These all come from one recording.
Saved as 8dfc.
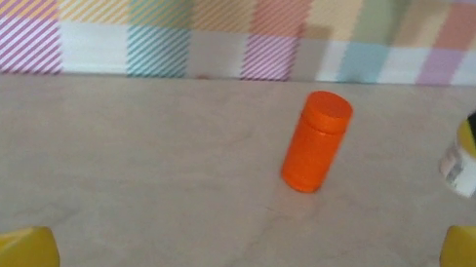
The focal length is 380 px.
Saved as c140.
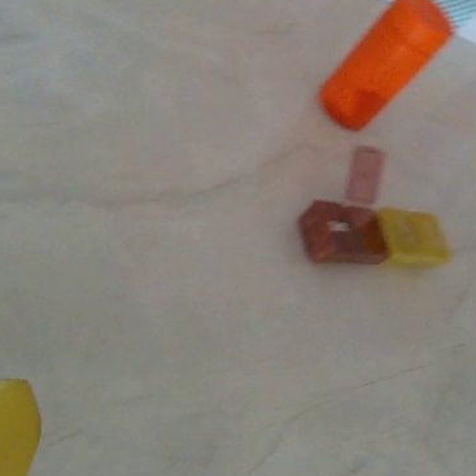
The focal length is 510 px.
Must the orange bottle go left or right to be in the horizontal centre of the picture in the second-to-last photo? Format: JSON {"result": "left"}
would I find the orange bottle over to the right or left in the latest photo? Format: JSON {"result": "right"}
